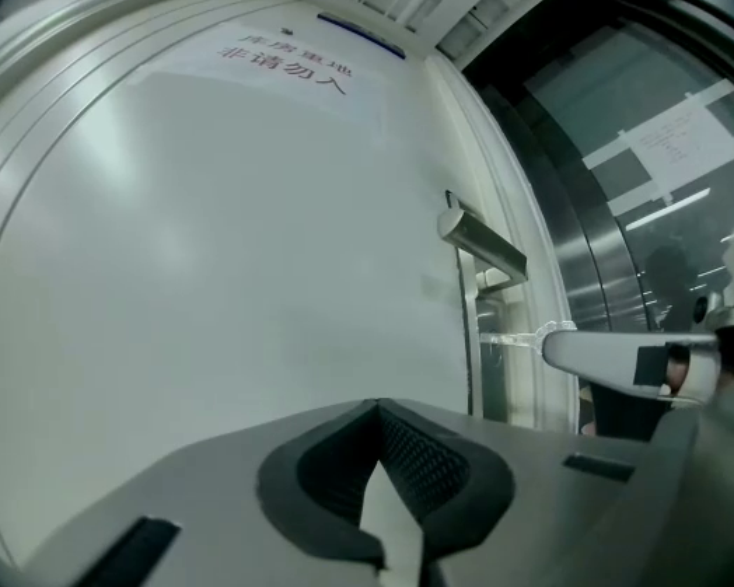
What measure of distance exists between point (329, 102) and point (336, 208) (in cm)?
15.8

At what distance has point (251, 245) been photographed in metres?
0.122

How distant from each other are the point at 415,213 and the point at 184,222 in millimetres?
198

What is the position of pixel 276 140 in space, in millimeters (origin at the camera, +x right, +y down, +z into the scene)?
(-77, -129, 150)

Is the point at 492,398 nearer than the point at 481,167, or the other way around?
the point at 492,398

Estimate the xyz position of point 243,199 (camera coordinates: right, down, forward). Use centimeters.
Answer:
(-8.4, -6.4, 12.6)

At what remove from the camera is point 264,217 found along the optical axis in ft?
0.429

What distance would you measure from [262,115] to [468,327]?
11.18 inches

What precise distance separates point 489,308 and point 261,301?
218 mm

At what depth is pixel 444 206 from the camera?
0.801 ft

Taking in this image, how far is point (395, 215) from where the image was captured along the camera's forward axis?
0.195 meters

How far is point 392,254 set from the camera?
179 millimetres

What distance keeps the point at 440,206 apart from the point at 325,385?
0.232 m

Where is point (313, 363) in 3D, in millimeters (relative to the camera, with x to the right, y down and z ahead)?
(-33, 43, 123)

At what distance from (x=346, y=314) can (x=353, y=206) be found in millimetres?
92

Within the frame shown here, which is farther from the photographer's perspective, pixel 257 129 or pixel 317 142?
pixel 317 142

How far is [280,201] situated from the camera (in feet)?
0.458

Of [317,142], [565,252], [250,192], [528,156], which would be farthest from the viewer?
[528,156]

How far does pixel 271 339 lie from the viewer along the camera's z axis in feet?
0.376

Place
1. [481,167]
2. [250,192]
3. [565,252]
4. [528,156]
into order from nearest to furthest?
[250,192], [481,167], [565,252], [528,156]

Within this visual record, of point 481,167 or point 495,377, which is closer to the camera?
point 495,377

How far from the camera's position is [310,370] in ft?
0.396

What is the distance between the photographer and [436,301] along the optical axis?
190 mm
